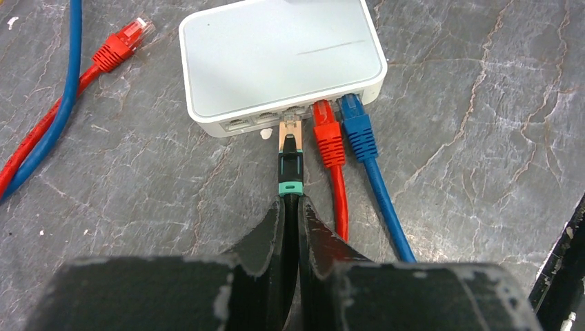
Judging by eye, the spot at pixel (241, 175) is 16.3 cm from the camera.
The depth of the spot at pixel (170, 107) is 17.8 cm.
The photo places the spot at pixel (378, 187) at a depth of 14.9 cm.
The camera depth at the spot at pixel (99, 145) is 17.6 cm.
